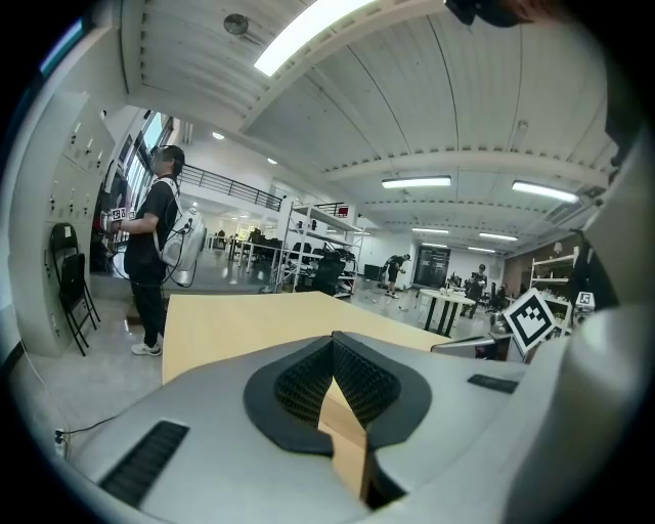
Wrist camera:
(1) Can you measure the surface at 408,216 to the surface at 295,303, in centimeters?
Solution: 476.1 centimeters
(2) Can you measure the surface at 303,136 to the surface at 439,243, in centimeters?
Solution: 544.8 centimeters
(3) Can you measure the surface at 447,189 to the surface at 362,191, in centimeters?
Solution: 193.8 centimeters
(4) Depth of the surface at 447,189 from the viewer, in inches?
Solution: 99.6 inches
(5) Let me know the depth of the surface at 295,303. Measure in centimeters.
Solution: 87.5 centimeters
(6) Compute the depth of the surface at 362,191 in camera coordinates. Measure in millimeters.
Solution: 3632 millimeters
